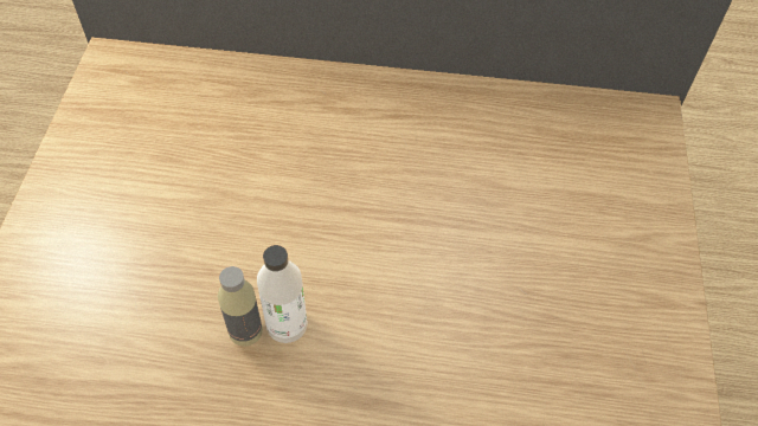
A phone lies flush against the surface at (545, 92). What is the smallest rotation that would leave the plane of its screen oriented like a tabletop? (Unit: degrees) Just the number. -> 0
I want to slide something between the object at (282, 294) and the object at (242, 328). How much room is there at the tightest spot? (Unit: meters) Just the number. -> 0.005
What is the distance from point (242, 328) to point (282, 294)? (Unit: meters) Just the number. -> 0.099
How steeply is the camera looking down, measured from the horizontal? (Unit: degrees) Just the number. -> 55
